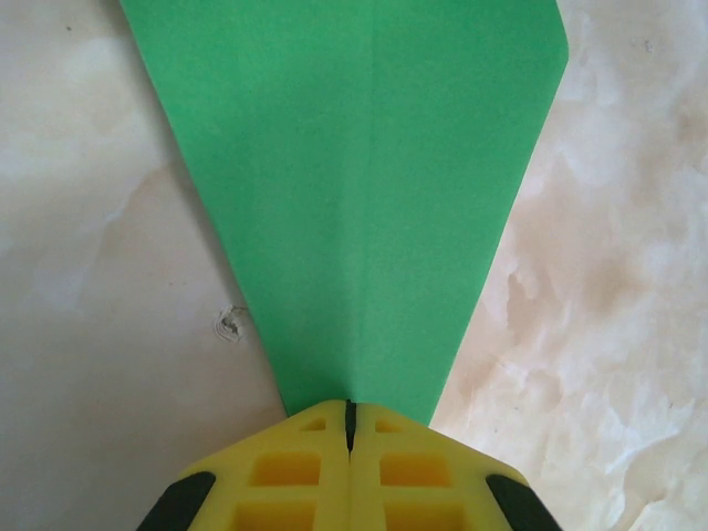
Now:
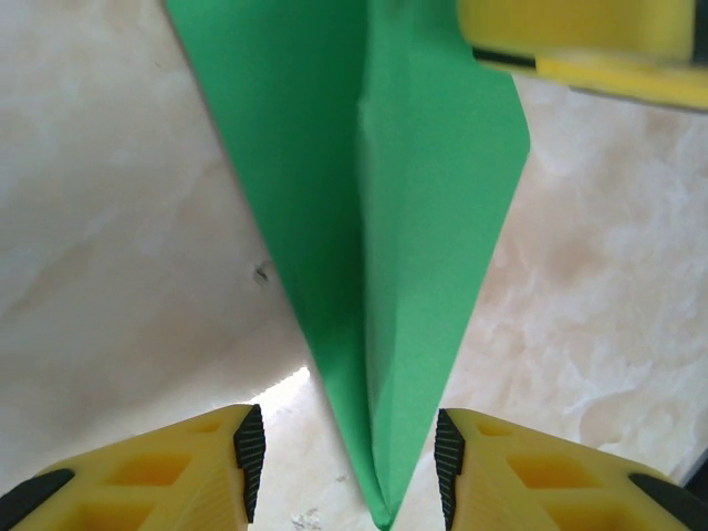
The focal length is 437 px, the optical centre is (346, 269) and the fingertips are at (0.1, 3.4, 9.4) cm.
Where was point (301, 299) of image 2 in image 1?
[285, 357]
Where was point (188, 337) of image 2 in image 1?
[120, 425]
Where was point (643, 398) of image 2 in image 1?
[687, 444]
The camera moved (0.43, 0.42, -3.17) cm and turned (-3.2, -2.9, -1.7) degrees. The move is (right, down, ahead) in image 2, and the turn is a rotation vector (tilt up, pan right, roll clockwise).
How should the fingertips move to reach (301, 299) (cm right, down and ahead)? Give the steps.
Match in image 1: (285, 357)
Lens distortion: small
Corrected for the turn = (285, 357) rotated by (3.2, 2.9, 1.7) degrees = (306, 330)
Parallax in y = 330 − 299 = 31 px
Pixels from centre = 330 − 269 = 61 px
Depth = (focal length × move down − pixels from centre × move ahead) ÷ parallax = (437 × 0.42 − 61 × (-3.17)) ÷ 31 = (183.54 − (-193.37)) ÷ 31 = 376.91 ÷ 31 = 12.2 cm
Right of the camera = (x − centre x) × depth ÷ focal length = (301 − 346) × 12.2 ÷ 437 = -1.3 cm
Down from the camera = (y − centre y) × depth ÷ focal length = (299 − 269) × 12.2 ÷ 437 = 0.8 cm
From the fingertips = (right, down, depth) − fingertips = (-1.3, 0.8, 12.2) − (0.1, 3.4, 9.4) = (-1.4, -2.6, 2.8) cm
Would the fingertips close on that exact spot? no
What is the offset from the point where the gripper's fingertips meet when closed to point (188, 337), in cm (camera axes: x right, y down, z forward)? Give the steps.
Match in image 1: (120, 425)
Lens distortion: small
Corrected for the turn = (120, 425) rotated by (3.2, 2.9, 1.7) degrees = (147, 388)
Parallax in y = 388 − 337 = 51 px
Pixels from centre = 388 − 269 = 119 px
Depth = (focal length × move down − pixels from centre × move ahead) ÷ parallax = (437 × 0.42 − 119 × (-3.17)) ÷ 51 = (183.54 − (-377.23)) ÷ 51 = 560.77 ÷ 51 = 11.0 cm
Right of the camera = (x − centre x) × depth ÷ focal length = (188 − 346) × 11.0 ÷ 437 = -4.0 cm
Down from the camera = (y − centre y) × depth ÷ focal length = (337 − 269) × 11.0 ÷ 437 = 1.7 cm
From the fingertips = (right, down, depth) − fingertips = (-4.0, 1.7, 11.0) − (0.1, 3.4, 9.4) = (-4.1, -1.7, 1.6) cm
Would the fingertips close on that exact spot? no
